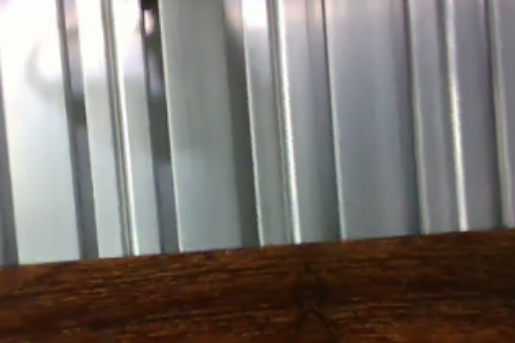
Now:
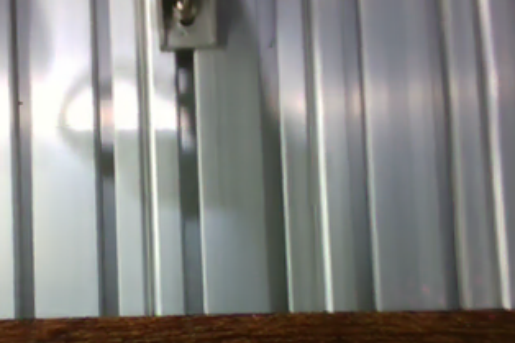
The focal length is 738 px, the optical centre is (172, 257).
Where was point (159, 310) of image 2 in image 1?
[137, 250]
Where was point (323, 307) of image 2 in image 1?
[292, 239]
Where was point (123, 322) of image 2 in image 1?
[104, 264]
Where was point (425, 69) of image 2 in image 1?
[382, 2]
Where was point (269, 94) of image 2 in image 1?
[234, 34]
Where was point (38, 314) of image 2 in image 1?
[21, 258]
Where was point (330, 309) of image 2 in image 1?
[298, 240]
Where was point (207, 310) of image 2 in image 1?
[182, 247]
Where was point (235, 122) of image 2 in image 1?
[200, 63]
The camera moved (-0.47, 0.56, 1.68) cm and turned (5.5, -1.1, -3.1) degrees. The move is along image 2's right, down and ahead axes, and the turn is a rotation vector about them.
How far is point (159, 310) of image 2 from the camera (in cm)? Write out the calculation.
Same point in image 1: (137, 250)
Lens distortion: small
With the camera's turn undone = (137, 250) rotated by (-5.5, 1.1, 3.1) degrees = (150, 319)
Disparity in x = 150 - 159 = -9 px, too small to triangulate
Estimated depth ≈ 33.8 cm
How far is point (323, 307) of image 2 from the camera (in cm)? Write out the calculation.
Same point in image 1: (292, 239)
Lens distortion: small
With the camera's turn undone = (292, 239) rotated by (-5.5, 1.1, 3.1) degrees = (306, 317)
Disparity in x = 306 - 323 = -17 px
Pixels from centre = 306 - 172 = 134 px
Depth = (focal length * move right - pixels from centre * move ahead) / disparity = (738 * (-0.47) - 134 * 1.68) / (-17) = (-346.86 - 225.12) / (-17) = -571.98 / (-17) = 33.6 cm
